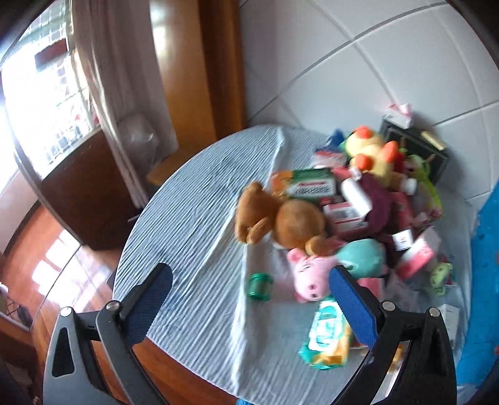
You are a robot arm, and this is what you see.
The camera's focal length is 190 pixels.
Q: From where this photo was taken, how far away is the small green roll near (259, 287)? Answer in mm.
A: 322 millimetres
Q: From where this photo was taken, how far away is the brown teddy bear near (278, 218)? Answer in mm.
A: 353 millimetres
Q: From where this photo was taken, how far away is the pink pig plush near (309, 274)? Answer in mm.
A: 279 millimetres
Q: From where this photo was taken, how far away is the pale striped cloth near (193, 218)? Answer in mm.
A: 476 millimetres
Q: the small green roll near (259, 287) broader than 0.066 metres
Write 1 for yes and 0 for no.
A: 0
